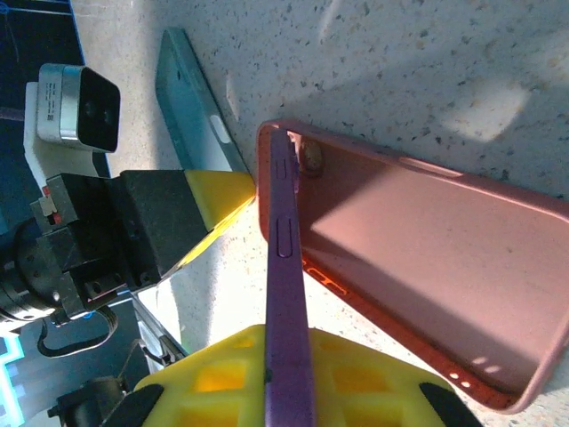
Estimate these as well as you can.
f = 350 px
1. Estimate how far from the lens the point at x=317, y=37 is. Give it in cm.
Approximately 15.2cm
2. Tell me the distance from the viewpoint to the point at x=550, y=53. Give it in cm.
Approximately 9.0cm
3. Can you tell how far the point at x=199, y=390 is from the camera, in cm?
Approximately 7.1cm
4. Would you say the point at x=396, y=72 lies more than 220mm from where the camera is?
No
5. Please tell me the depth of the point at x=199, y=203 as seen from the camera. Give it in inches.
Approximately 7.2in
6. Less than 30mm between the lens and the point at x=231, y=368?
No
